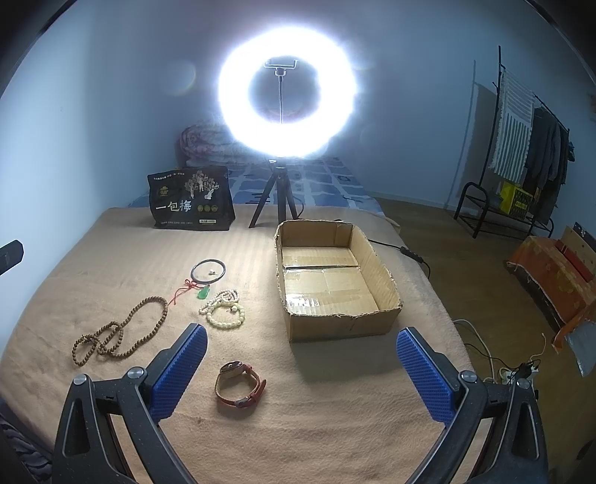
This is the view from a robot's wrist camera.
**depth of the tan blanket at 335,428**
~21.4 cm.

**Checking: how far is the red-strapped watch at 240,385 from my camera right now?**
~25.2 cm.

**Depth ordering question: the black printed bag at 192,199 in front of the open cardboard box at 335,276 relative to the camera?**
No.

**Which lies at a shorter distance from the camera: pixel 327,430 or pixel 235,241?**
Pixel 327,430.

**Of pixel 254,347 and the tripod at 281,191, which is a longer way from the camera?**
The tripod at 281,191.

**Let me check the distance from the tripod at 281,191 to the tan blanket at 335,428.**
~46.2 cm.

